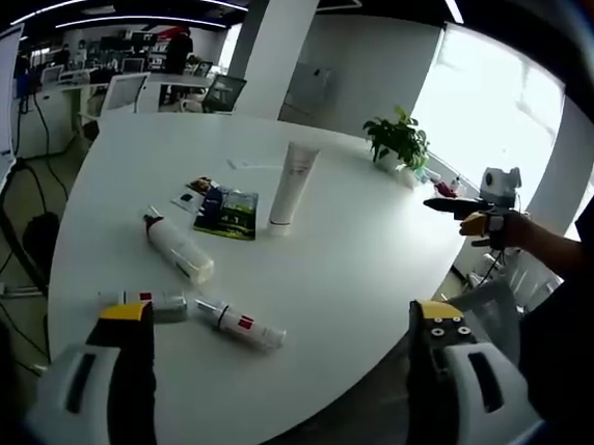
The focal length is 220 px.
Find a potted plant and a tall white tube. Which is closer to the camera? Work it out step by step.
Potted plant: at (398, 142), depth ≈ 99.3 cm
Tall white tube: at (301, 158), depth ≈ 34.1 cm
Depths: 34.1 < 99.3
Closer: tall white tube
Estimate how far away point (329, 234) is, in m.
0.480
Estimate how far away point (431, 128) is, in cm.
201.3
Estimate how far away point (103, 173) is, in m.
0.403
